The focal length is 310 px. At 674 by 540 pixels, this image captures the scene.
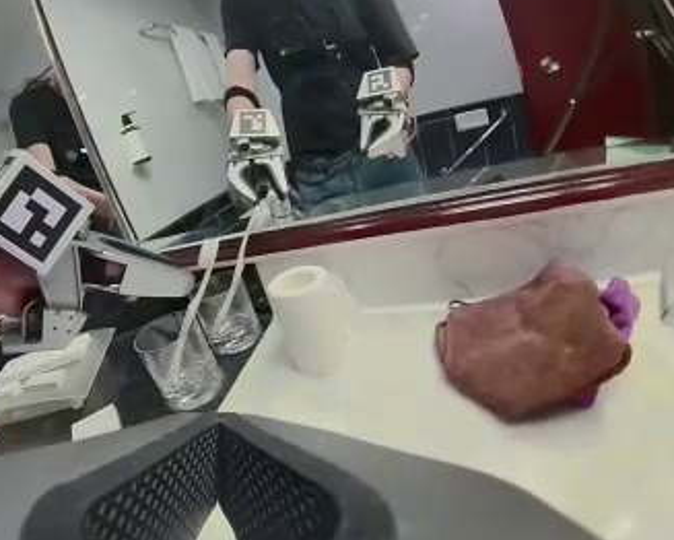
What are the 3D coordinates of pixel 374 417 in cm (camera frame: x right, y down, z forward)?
(3.9, 13.2, 28.0)

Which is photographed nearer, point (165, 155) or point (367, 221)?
point (367, 221)

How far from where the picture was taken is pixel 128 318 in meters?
0.484

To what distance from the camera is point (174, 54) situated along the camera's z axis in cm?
101.9

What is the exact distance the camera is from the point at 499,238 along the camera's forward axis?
13.80 inches

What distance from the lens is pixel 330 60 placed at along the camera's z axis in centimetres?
78.0

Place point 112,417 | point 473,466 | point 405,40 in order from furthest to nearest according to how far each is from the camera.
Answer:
point 405,40 > point 112,417 > point 473,466

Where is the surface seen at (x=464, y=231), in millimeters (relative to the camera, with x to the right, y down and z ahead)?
(142, -40, 355)

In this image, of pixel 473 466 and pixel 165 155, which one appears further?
pixel 165 155

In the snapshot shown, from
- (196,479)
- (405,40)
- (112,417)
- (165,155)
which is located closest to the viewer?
(196,479)

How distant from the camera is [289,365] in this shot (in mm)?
359

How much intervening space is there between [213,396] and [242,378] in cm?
4.2

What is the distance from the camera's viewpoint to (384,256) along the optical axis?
385mm

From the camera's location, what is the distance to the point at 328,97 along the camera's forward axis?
2.735 ft

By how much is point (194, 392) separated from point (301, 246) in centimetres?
22.0

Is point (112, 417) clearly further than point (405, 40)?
No

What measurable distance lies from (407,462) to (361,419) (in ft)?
0.708

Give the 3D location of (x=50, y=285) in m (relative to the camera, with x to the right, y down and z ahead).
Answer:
(-0.198, 0.014, 0.157)

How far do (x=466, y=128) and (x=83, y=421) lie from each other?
2.638m

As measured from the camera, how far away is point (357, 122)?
2.879 ft

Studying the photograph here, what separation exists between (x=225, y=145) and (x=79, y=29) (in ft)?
2.689

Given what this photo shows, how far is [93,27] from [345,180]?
986mm

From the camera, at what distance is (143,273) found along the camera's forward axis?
229mm
